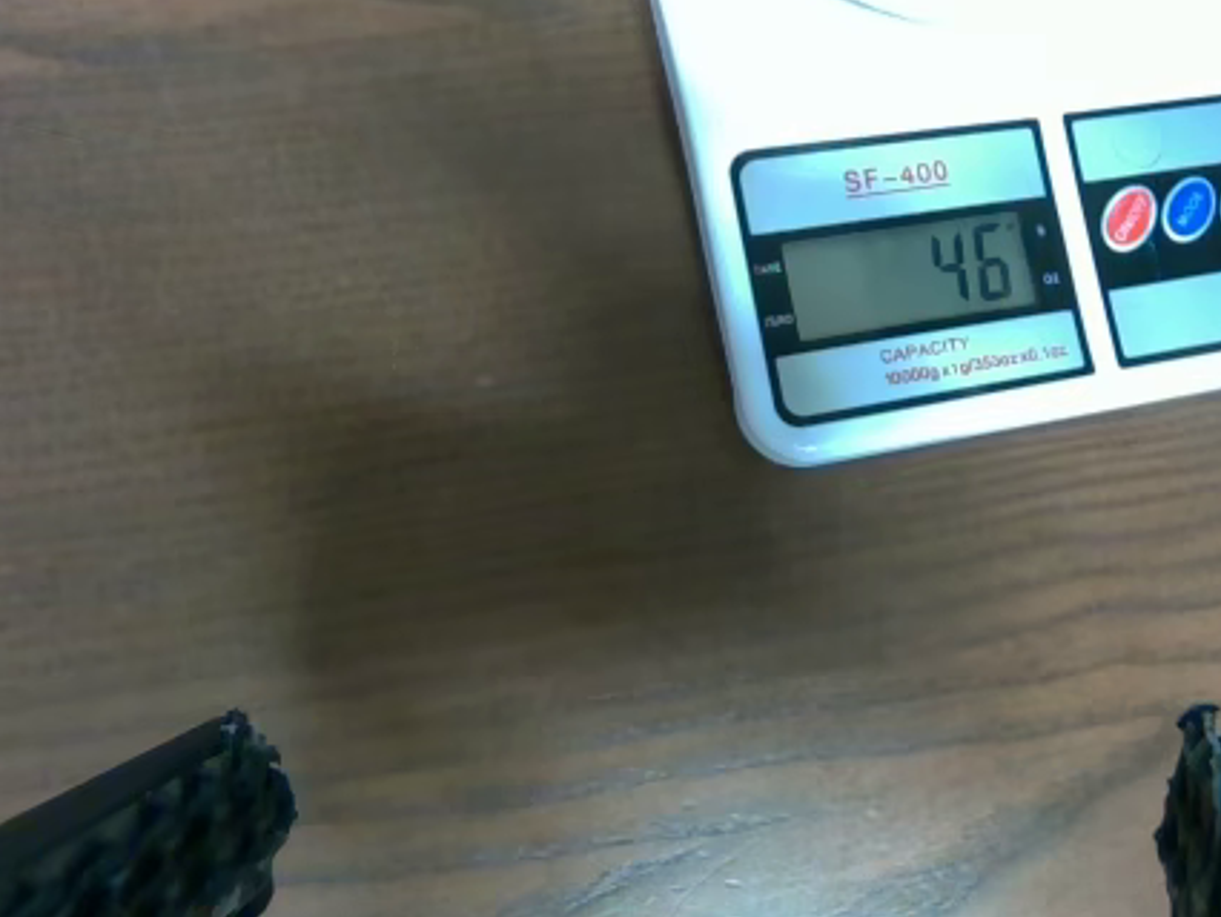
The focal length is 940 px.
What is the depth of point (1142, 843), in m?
0.187
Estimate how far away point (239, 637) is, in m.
0.173
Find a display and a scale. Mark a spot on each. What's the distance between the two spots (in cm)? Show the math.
Display: at (938, 270), depth ≈ 18.9 cm
Scale: at (1041, 204), depth ≈ 19.4 cm
Offset across the image ≈ 2.7 cm
Depth offset = 19.4 − 18.9 = 0.5 cm
Straight-line distance = √(offset across the image² + depth offset²) = √(2.7² + 0.5²) = 2.7 cm
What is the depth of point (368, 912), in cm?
16.6
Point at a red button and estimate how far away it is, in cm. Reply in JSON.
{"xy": [1130, 219], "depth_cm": 19.7}
